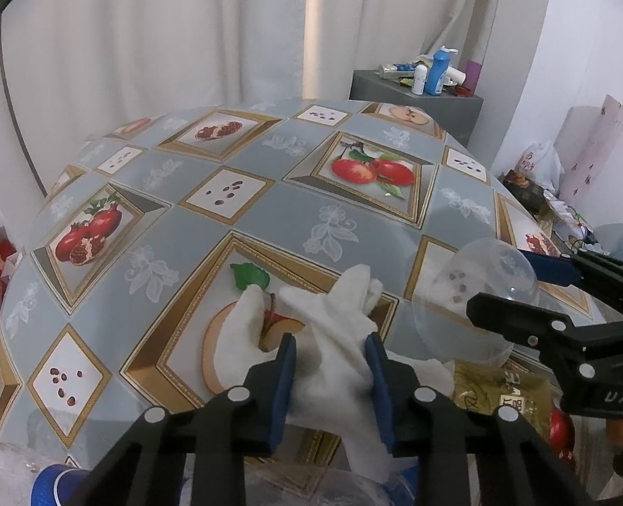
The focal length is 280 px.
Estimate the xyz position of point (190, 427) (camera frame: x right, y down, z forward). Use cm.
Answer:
(-3.4, 4.7, 6.0)

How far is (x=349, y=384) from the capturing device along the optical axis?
0.093m

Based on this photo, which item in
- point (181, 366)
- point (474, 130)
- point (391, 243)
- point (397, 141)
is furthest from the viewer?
point (474, 130)

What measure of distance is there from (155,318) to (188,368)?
44 mm

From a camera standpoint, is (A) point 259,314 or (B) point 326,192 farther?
(B) point 326,192

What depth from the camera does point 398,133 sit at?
1.116ft

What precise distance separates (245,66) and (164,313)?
956 mm

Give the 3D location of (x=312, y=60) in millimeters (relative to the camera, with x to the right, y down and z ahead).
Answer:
(-7, -677, 808)

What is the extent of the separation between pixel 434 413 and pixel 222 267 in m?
0.163

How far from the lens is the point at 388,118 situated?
1.228ft

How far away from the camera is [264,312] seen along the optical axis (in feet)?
0.540

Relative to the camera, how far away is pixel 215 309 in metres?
0.167

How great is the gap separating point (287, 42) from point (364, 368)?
3.276ft

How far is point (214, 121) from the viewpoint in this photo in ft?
1.161

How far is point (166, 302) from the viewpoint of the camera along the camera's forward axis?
0.551 feet

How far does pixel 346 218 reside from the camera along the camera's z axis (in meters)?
0.224

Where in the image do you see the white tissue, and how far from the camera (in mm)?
[326,329], 117 mm

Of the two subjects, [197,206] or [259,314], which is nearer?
[259,314]
